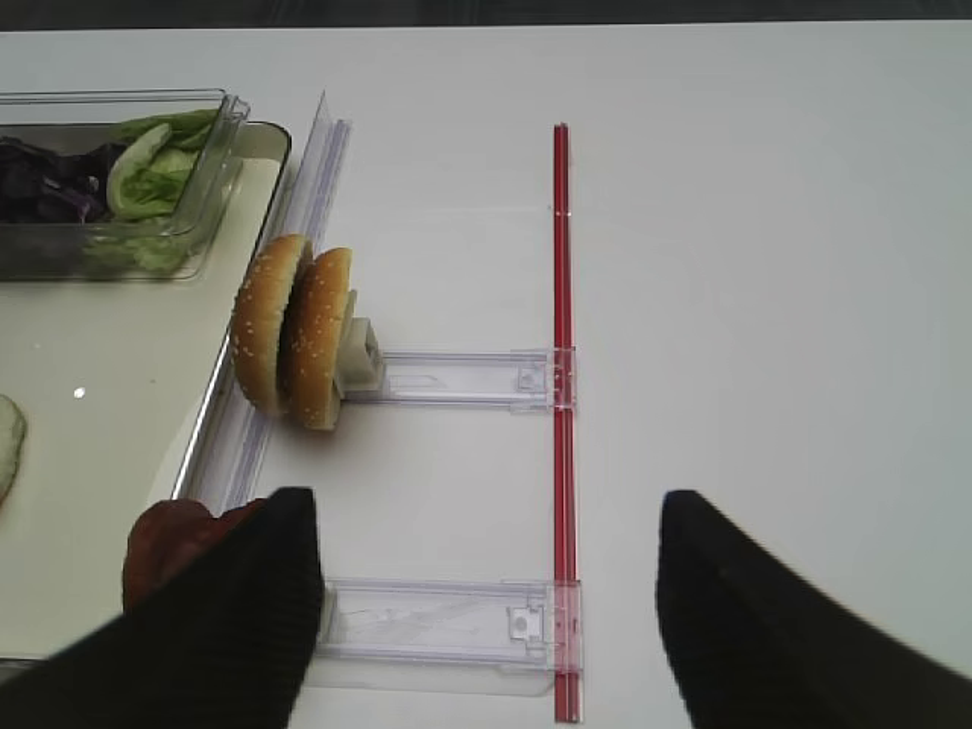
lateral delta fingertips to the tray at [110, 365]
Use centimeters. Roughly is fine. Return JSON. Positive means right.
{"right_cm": -21}
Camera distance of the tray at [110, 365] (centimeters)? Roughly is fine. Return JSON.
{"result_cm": 42}
